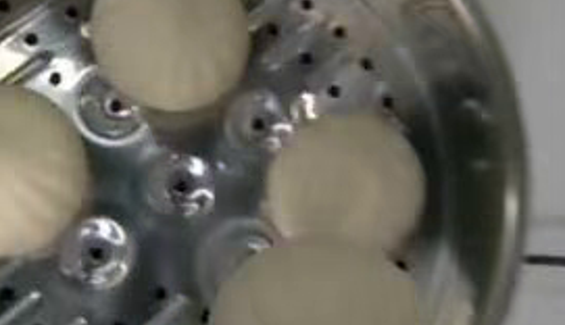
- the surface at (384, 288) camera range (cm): 23
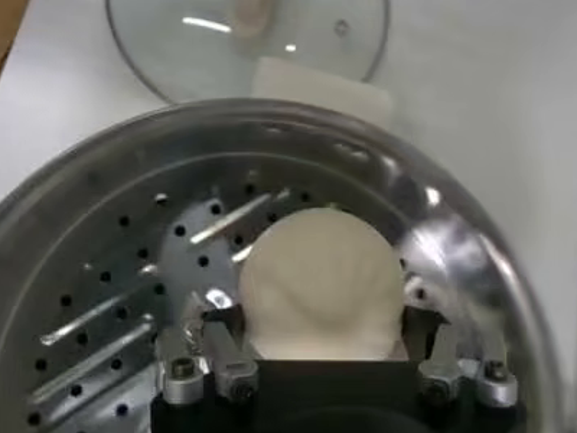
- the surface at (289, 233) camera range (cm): 24
